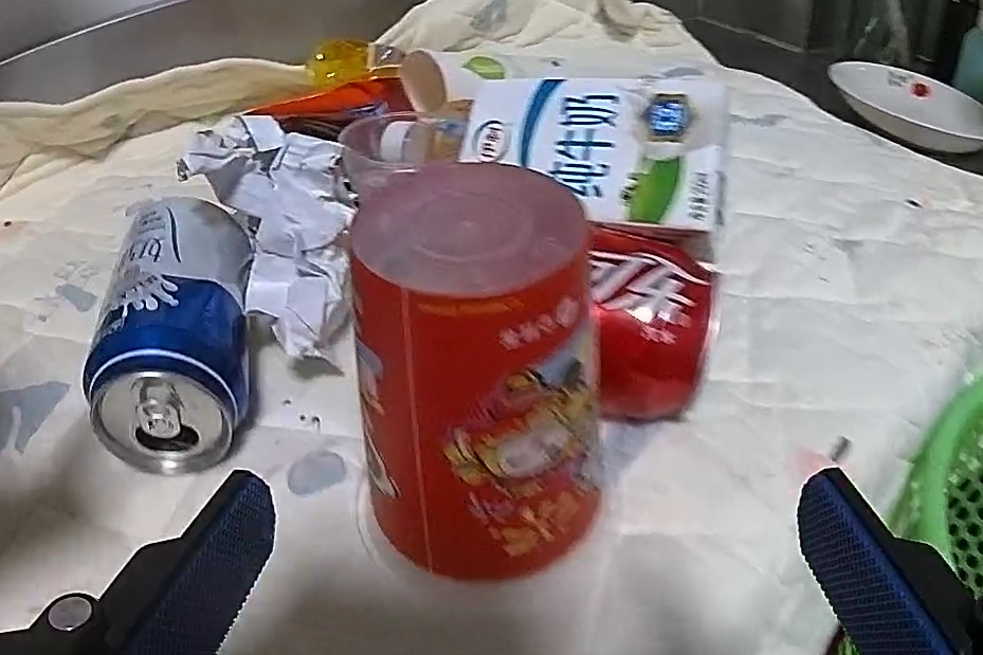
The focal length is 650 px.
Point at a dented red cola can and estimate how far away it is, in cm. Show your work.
Pixel: (653, 292)
Opposite edges: (651, 237), (651, 419)
Size in pixels = 419 - 237 = 182 px
Physical size ≈ 6.5 cm
Depth = focal length × physical size / size in pixels = 650 × 6.5 / 182 = 23.2 cm
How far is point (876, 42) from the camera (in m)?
0.69
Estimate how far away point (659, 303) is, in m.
0.21
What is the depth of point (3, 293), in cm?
30.3
